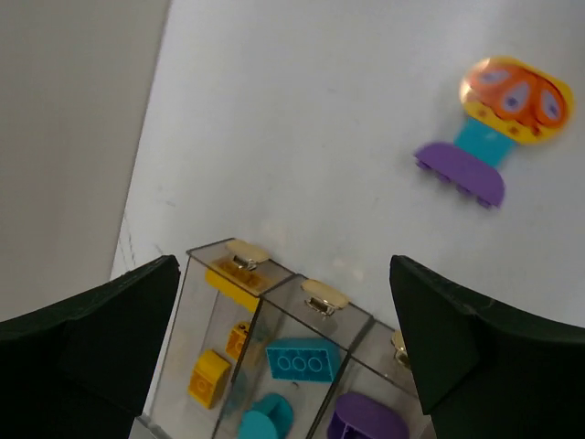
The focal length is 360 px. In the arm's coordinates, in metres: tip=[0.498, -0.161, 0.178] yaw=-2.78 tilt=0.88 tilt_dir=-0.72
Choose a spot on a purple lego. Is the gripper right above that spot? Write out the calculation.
Purple lego: at (476, 178)
Where the gripper would land: (387, 218)
Error right in the image ≈ 0.065 m
Error up in the image ≈ 0.032 m
Image right, in the arm's axes = (cos(yaw), sin(yaw)) = (cos(-2.78), sin(-2.78)) = (-0.935, -0.354)
Image up, in the arm's axes = (-sin(yaw), cos(yaw)) = (0.354, -0.935)
Move = error right · image right + error up · image up = 0.065 · (-0.935, -0.354) + 0.032 · (0.354, -0.935) = (-0.049, -0.053) m
New position = tip + move = (0.498, -0.161) + (-0.049, -0.053) = (0.449, -0.214) m
Length of the move = √((-0.049)² + (-0.053)²) = 0.072 m
Lined up (within 0.02 m)? 0.072 ≥ 0.02, so no
